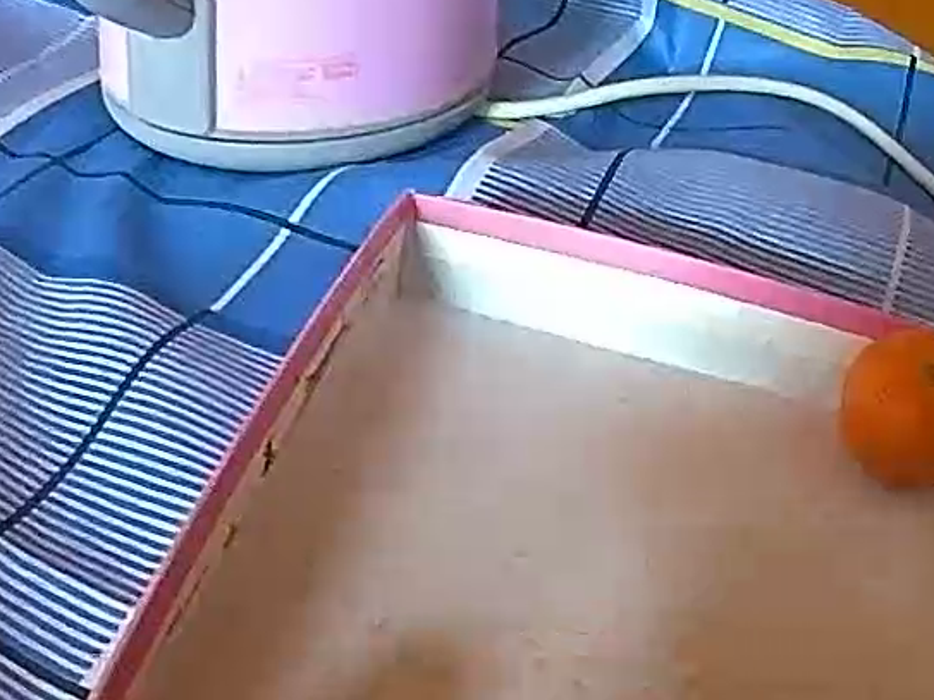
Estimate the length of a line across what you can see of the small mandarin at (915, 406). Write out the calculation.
Real size ≈ 3.9 cm
Opposite edges: (915, 327), (915, 491)
Apparent size = 491 - 327 = 164 px
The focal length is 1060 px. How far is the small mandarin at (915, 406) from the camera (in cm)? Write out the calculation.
Depth = focal length × real size / apparent size = 1060 × 3.9 / 164 = 25.2 cm
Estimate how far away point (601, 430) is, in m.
0.248
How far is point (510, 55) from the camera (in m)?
0.399
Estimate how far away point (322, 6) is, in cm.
27.7
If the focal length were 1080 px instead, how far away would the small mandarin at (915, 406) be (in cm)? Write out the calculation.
Depth = focal length × real size / apparent size = 1080 × 3.9 / 164 = 25.7 cm
